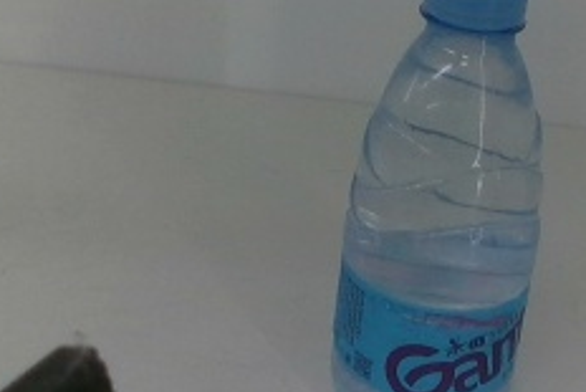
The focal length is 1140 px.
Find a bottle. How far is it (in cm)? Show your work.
Position in the image: (443, 218)
Edges: (352, 191), (537, 214)
Size in pixels = sqrt((537 - 352)^2 + (214 - 191)^2) = 186 px
True size: about 6.2 cm
Distance = focal length * true size / size in pixels = 1140 * 6.2 / 186 = 38.0 cm
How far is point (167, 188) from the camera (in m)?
0.540
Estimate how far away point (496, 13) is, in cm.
33.3
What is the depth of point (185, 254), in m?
0.490
